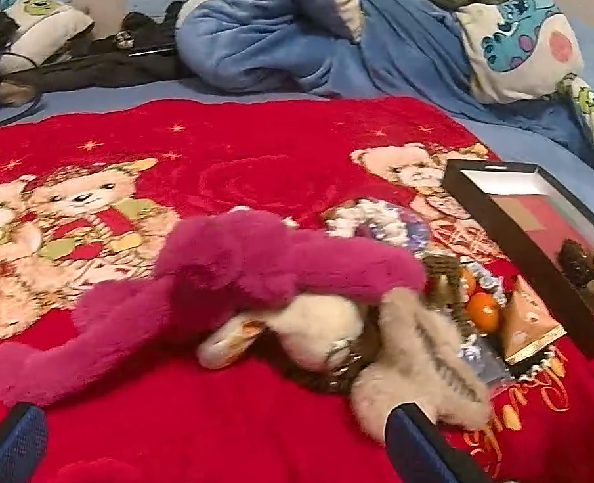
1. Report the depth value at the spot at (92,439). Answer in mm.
189 mm.
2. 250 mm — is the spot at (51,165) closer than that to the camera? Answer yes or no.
No.
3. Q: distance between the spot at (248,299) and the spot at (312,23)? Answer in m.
0.808 m.
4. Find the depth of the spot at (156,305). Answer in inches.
8.0 in.
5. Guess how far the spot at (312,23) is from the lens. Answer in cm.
82.5 cm.
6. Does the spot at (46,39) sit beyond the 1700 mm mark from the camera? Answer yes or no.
No.
